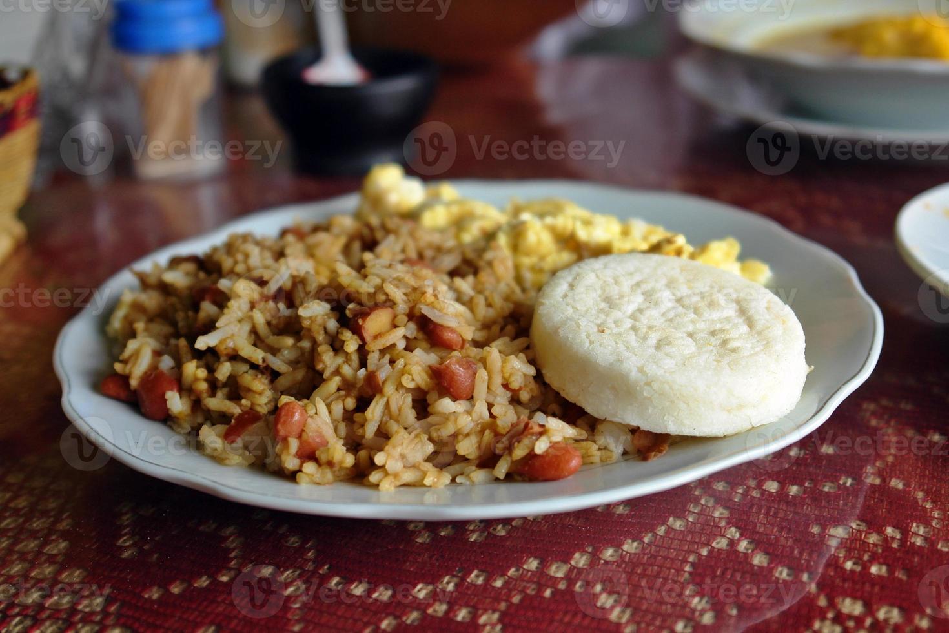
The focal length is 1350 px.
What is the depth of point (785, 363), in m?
0.385
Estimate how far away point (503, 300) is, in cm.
43.7
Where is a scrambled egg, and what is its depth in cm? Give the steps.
Pixel: (539, 227)
Endpoints: (363, 196), (769, 270)
Span in the image = √((769 - 363)² + (270 - 196)²) = 413 px
True span ≈ 14.4 cm
Distance from the camera = focal length · true span / span in the image = 1350 · 14.4 / 413 = 47.1 cm
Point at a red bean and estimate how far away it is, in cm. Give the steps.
Pixel: (551, 463)
Endpoints: (517, 473), (581, 457)
Span in the image = √((581 - 517)² + (473 - 457)²) = 66 px
True span ≈ 1.8 cm
Distance from the camera = focal length · true span / span in the image = 1350 · 1.8 / 66 = 36.8 cm
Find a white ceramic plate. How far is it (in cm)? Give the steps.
Pixel: (692, 459)
Endpoints: (77, 425), (880, 329)
Span in the image = √((880 - 77)² + (425 - 329)²) = 809 px
True span ≈ 23.9 cm
Distance from the camera = focal length · true span / span in the image = 1350 · 23.9 / 809 = 39.9 cm
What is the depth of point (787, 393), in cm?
38.3
